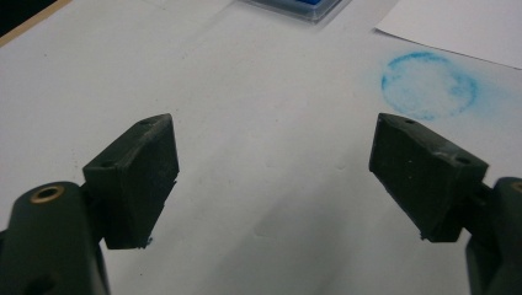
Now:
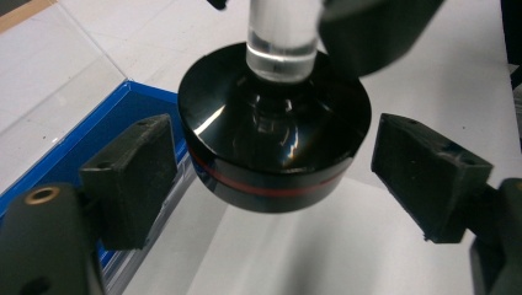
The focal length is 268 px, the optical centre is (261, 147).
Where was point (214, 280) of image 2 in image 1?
[406, 13]
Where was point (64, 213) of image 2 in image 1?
on the gripper
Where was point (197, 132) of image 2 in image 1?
out of view
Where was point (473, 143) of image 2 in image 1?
out of view
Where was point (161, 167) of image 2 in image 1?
on the gripper
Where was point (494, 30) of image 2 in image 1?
out of view
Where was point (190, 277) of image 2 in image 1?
[386, 11]
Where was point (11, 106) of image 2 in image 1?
out of view
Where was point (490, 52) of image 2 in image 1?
out of view
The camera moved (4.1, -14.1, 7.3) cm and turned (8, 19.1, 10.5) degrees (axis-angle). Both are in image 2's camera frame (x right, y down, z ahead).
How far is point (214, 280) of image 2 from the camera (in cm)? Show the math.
Same point in image 1: (406, 13)
Lens distortion: small
Without the rotation = (406, 13) rotated by (-8, -19.1, -10.5) degrees = (282, 54)
Shift in y = 54 - 280 = -226 px
Pixels from centre = 54 - 147 = -93 px
Depth = (focal length × move down - pixels from centre × move ahead) / shift = (268 × (-14.1) - (-93) × 7.3) / (-226) = (-3778.8 - (-678.9)) / (-226) = -3099.9 / (-226) = 13.7 cm
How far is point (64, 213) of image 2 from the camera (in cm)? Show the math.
Same point in image 1: it moves with the camera, so can't triangulate
Depth ≈ 5.3 cm
